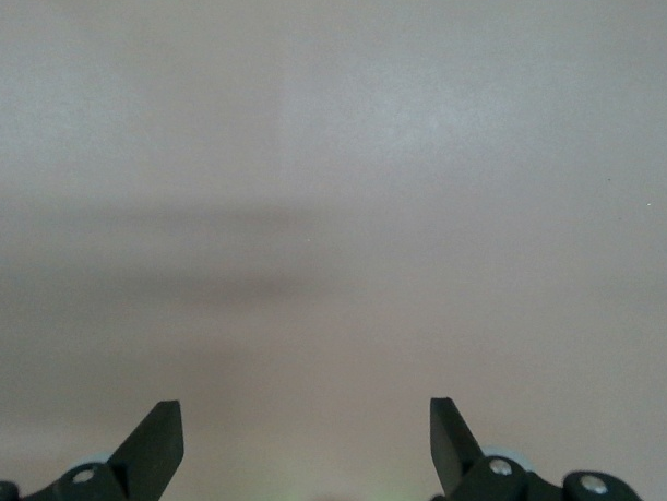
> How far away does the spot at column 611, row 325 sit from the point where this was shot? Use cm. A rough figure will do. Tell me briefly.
The spot at column 611, row 325 sits 60cm from the camera.
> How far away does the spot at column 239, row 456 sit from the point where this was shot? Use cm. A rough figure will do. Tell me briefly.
The spot at column 239, row 456 sits 66cm from the camera.
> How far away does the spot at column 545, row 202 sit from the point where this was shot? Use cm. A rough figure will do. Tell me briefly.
The spot at column 545, row 202 sits 57cm from the camera.
